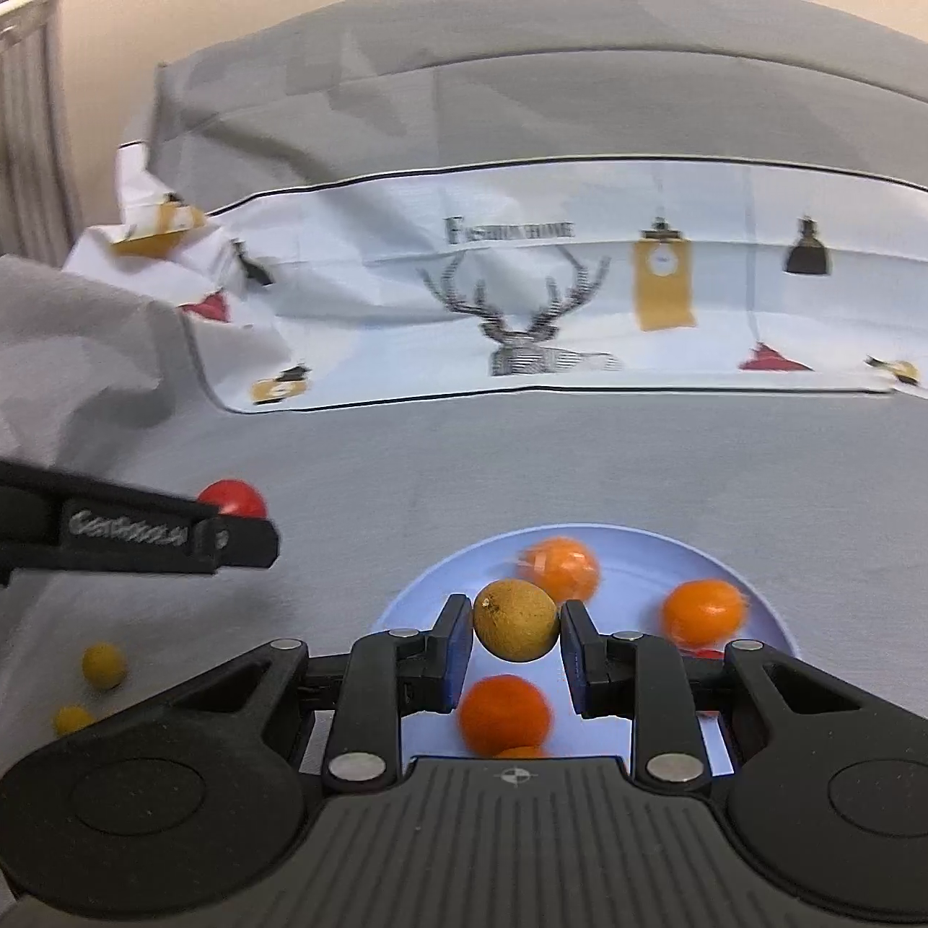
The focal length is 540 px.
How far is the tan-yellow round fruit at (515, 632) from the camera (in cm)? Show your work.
Real size: about 2.2 cm
Edge pixels: (515, 578), (515, 662)
Apparent size = 662 - 578 = 84 px
Depth = focal length * real size / apparent size = 540 * 2.2 / 84 = 14.1 cm
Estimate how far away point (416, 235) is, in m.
0.49
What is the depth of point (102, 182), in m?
0.34
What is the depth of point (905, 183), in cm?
43.0
